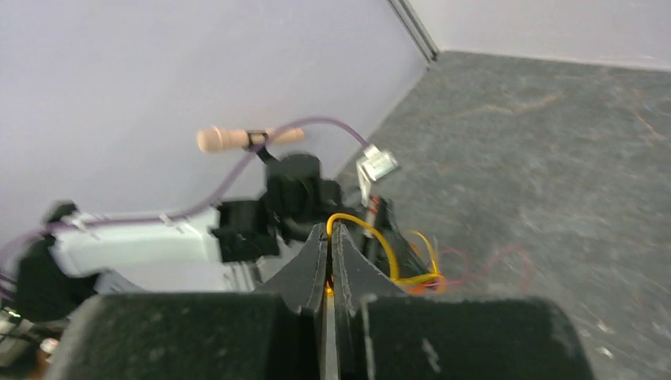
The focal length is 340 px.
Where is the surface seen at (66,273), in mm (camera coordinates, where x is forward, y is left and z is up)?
(398, 315, -97)

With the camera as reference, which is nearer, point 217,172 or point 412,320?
point 412,320

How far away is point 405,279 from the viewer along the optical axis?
0.424 meters

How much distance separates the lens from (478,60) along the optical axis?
72.5cm

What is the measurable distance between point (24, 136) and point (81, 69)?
16.4 centimetres

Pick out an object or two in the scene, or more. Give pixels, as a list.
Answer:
- yellow strand (360,218)

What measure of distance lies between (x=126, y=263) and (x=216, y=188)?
16.09 inches

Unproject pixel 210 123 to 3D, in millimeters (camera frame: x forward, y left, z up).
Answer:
(746, 269, 146)

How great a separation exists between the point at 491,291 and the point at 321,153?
54.3 cm

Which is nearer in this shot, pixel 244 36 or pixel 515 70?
pixel 515 70

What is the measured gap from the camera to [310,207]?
0.417 meters

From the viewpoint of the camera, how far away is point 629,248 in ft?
1.249

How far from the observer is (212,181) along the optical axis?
801 mm

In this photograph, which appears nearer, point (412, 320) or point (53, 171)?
point (412, 320)

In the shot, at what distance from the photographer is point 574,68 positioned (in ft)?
1.826

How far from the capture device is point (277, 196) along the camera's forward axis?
0.410 m

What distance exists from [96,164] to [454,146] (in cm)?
70.9

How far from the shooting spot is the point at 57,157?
2.154 ft
